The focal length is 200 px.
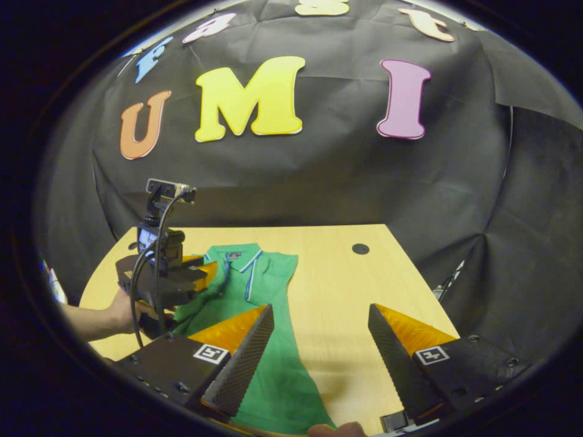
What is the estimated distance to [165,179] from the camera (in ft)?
1.954

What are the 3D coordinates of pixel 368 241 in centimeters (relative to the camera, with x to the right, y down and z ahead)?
(24.8, 8.7, 59.4)

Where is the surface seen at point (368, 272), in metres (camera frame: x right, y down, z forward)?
(0.202, 0.163, 0.470)

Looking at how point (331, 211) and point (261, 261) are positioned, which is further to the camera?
point (331, 211)

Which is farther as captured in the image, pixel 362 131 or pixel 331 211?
pixel 331 211

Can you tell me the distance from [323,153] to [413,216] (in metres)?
0.409

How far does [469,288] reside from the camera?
51.7cm

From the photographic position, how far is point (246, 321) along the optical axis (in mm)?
114

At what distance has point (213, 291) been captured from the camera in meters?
0.422

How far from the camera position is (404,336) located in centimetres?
7.6

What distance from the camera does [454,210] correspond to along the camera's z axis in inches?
20.24

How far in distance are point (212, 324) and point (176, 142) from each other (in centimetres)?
61.3

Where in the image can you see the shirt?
(273, 340)

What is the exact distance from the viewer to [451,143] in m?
0.425

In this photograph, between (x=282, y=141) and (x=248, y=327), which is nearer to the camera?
(x=248, y=327)

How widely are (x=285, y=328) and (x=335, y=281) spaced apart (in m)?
0.188

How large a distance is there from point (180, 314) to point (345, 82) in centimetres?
78.6

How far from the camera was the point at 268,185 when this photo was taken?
59.9cm
